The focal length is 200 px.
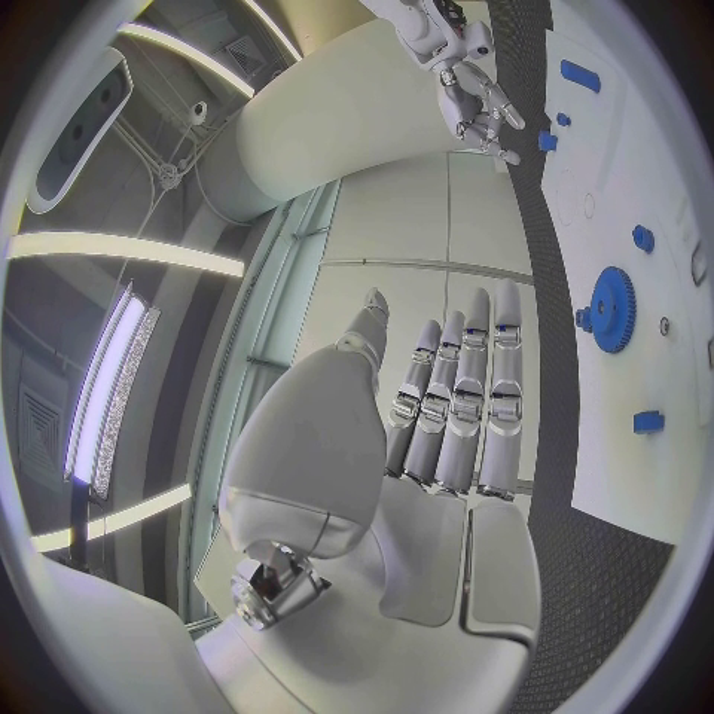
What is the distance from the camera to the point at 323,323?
122.7cm

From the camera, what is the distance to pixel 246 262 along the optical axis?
1.624 metres

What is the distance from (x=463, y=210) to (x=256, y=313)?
1870 millimetres

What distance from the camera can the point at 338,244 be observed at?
1.342 meters

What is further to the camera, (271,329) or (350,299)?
(271,329)

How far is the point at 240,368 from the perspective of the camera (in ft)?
5.687

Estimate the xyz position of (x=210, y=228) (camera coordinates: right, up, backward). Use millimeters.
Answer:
(-1533, 1083, -1571)

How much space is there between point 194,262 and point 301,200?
55.22 inches

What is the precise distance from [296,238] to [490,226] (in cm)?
190.8

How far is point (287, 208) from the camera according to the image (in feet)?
6.044

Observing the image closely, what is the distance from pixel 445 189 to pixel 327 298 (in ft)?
3.290

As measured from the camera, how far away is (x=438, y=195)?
1119 millimetres

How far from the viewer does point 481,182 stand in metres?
1.016

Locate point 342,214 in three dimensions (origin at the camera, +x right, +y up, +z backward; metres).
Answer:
(-0.128, 0.896, -1.404)

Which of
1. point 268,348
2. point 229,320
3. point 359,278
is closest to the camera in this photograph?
point 359,278

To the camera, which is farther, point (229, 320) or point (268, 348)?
point (268, 348)

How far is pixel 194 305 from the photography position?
1506 mm

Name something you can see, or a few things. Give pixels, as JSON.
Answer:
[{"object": "board", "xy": [655, 448]}, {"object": "gear", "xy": [607, 308]}]
